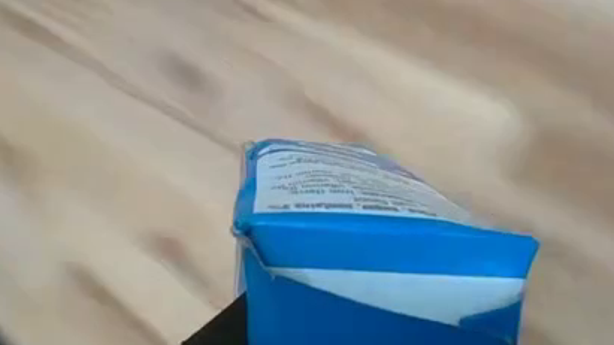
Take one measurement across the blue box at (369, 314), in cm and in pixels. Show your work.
Actual size ≈ 3.5 cm
Edges: (248, 314), (520, 314)
Size in pixels = 520 - 248 = 272 px
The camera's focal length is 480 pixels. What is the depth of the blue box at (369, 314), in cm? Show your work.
Distance from the camera = focal length · actual size / size in pixels = 480 · 3.5 / 272 = 6.2 cm
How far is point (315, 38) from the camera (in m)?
0.287
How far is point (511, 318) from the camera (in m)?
0.062
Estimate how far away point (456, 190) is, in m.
0.247
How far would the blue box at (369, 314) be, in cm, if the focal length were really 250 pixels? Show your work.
Distance from the camera = focal length · actual size / size in pixels = 250 · 3.5 / 272 = 3.2 cm
